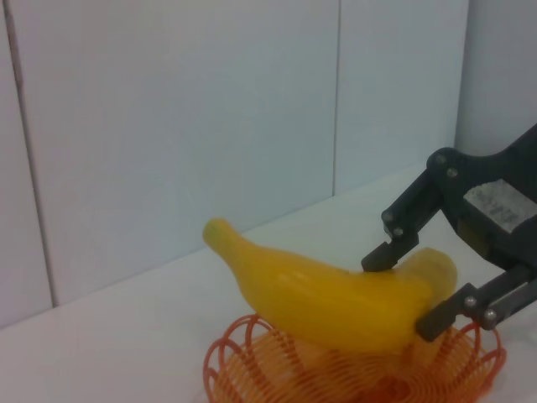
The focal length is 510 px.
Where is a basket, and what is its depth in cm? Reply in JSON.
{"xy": [271, 367], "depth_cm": 32.9}
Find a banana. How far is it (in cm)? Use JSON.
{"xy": [370, 325], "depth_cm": 24.9}
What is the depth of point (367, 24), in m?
0.649
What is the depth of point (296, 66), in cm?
57.1
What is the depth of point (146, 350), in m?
0.371
